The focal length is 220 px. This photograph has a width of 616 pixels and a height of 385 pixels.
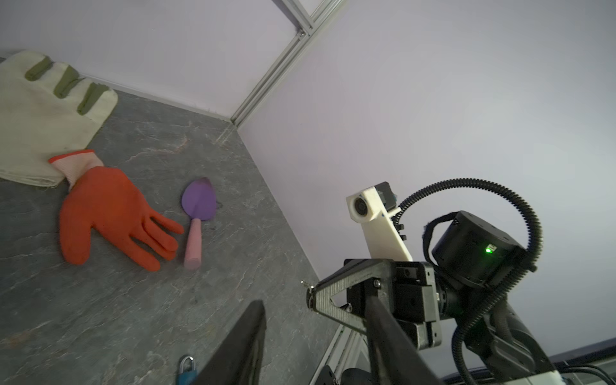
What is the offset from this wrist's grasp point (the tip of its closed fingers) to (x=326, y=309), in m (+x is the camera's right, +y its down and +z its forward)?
(0.013, 0.043, 0.088)

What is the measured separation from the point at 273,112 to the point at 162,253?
551 mm

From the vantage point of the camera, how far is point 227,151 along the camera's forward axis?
0.662 meters

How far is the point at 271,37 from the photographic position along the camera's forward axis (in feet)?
2.115

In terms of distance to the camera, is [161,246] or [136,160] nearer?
[161,246]

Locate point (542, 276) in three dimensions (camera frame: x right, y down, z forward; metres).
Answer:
(0.534, 0.189, 0.500)

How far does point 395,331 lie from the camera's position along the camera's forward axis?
73 millimetres

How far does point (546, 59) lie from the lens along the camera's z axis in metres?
0.475

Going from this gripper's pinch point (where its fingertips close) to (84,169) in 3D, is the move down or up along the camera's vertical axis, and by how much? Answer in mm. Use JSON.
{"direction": "up", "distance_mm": 80}

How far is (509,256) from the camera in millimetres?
208

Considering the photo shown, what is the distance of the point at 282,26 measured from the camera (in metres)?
0.635

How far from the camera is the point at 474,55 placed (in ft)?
1.723

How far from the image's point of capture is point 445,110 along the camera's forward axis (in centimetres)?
55.7

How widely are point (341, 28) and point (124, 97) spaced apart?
593 millimetres

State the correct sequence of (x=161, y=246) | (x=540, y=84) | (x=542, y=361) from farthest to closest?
(x=540, y=84) > (x=161, y=246) > (x=542, y=361)

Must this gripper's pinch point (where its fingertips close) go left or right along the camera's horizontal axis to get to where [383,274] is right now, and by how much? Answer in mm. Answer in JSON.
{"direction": "right", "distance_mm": 68}

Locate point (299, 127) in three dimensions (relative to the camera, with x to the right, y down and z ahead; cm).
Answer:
(-4.2, -19.3, 72.2)

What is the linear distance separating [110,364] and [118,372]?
0.013 meters

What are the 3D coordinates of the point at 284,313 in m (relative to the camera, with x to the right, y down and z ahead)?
(-0.062, 0.261, 0.484)

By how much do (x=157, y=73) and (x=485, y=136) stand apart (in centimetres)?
82.0

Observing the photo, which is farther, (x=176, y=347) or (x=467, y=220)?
(x=176, y=347)

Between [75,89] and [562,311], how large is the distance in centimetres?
108.9

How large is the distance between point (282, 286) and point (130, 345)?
0.986 feet

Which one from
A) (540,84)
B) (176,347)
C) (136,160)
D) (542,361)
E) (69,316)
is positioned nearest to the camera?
(542,361)

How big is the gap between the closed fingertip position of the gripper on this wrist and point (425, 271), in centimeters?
14.3

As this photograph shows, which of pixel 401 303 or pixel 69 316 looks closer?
pixel 401 303

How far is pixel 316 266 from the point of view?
72.0 centimetres
